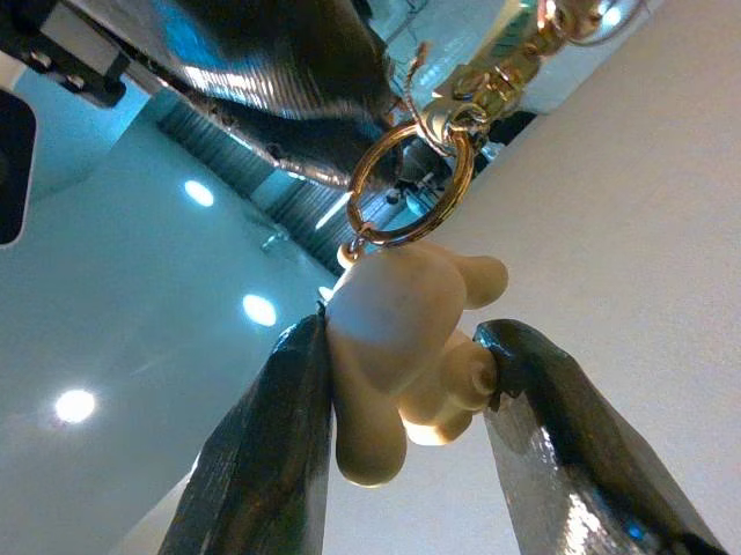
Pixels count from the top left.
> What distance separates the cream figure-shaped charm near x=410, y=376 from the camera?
8.4 centimeters or so.
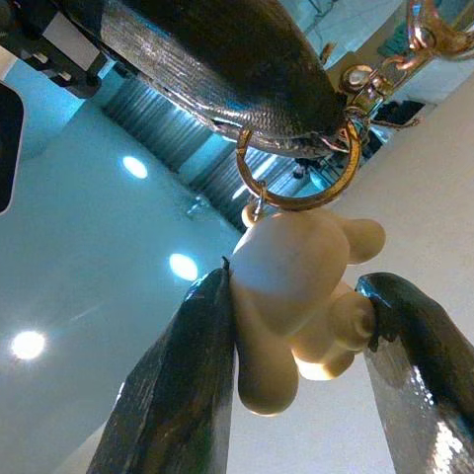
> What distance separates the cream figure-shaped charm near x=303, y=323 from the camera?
8.5 centimeters or so.
